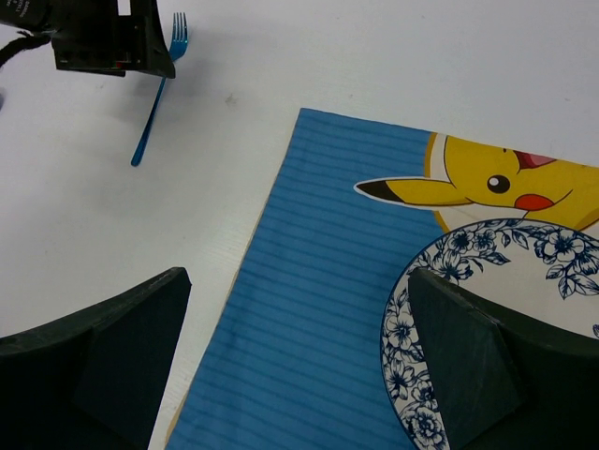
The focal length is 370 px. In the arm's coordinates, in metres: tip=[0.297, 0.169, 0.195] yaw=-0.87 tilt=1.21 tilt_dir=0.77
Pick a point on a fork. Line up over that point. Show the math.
Fork: at (144, 142)
Going straight down, the gripper lands at: (340, 320)
Error right in the image ≈ -0.225 m
Error up in the image ≈ 0.211 m
Image right, in the arm's axes = (cos(yaw), sin(yaw)) = (cos(-0.87), sin(-0.87)) = (0.645, -0.764)
Image up, in the arm's axes = (-sin(yaw), cos(yaw)) = (0.764, 0.645)
Move = error right × image right + error up × image up = -0.225 × (0.645, -0.764) + 0.211 × (0.764, 0.645) = (0.016, 0.308) m
Target = tip + move = (0.297, 0.169) + (0.016, 0.308) = (0.313, 0.477) m
Distance to move = √(0.016² + 0.308²) = 0.308 m
Lined up already (within 0.02 m)? 0.308 ≥ 0.02, so no
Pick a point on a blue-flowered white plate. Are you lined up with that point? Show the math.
Blue-flowered white plate: at (505, 282)
Going straight down, the gripper lands at: (340, 320)
Error right in the image ≈ 0.139 m
Error up in the image ≈ 0.027 m
Image right, in the arm's axes = (cos(yaw), sin(yaw)) = (cos(-0.87), sin(-0.87)) = (0.645, -0.764)
Image up, in the arm's axes = (-sin(yaw), cos(yaw)) = (0.764, 0.645)
Move = error right × image right + error up × image up = 0.139 × (0.645, -0.764) + 0.027 × (0.764, 0.645) = (0.110, -0.089) m
Target = tip + move = (0.297, 0.169) + (0.110, -0.089) = (0.407, 0.080) m
Distance to move = √(0.110² + (-0.089)²) = 0.141 m
Lined up (within 0.02 m)? 0.141 ≥ 0.02, so no
